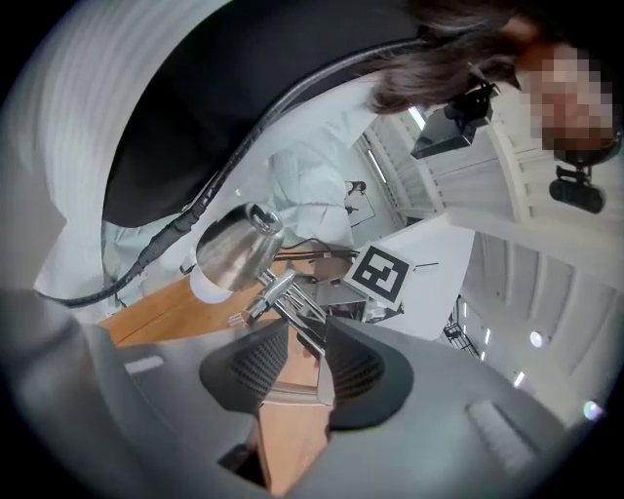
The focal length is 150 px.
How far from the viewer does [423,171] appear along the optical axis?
2.353m

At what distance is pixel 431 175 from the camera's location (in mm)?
2310
